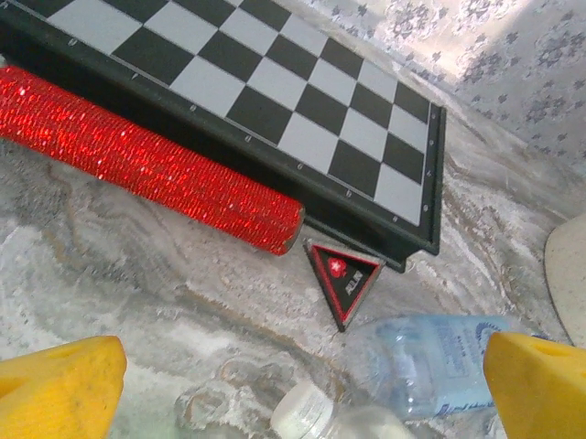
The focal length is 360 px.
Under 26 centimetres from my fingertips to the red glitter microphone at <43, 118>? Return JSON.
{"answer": true}

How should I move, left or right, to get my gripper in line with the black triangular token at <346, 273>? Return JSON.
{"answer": "right"}

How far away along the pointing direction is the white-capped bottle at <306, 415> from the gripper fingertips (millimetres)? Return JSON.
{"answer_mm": 45}

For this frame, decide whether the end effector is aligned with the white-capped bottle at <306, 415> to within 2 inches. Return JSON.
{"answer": false}

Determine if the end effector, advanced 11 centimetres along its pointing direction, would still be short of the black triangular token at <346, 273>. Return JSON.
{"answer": true}

